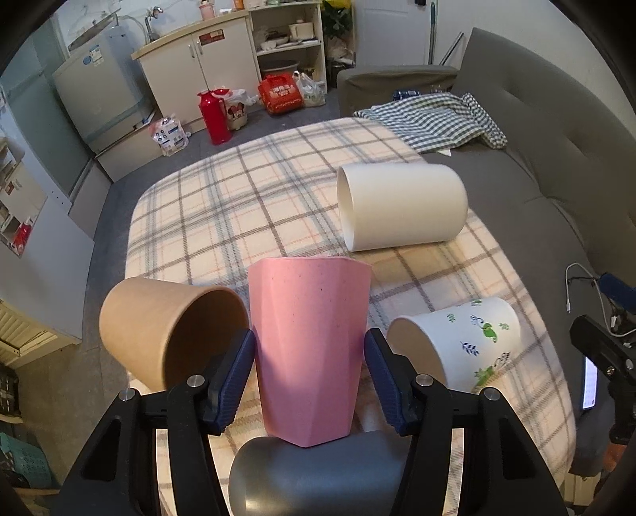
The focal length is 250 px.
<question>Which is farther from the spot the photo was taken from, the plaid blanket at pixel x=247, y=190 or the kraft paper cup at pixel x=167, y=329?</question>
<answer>plaid blanket</answer>
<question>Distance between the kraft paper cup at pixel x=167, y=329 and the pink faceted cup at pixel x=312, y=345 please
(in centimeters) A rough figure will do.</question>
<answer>7</answer>
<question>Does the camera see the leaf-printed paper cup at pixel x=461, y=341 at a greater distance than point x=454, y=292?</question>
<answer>no</answer>
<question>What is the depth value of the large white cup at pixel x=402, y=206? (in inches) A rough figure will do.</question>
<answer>6</answer>
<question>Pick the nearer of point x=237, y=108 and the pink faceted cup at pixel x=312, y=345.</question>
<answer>pink faceted cup at pixel x=312, y=345</answer>
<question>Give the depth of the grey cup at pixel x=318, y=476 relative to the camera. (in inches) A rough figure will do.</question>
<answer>3</answer>
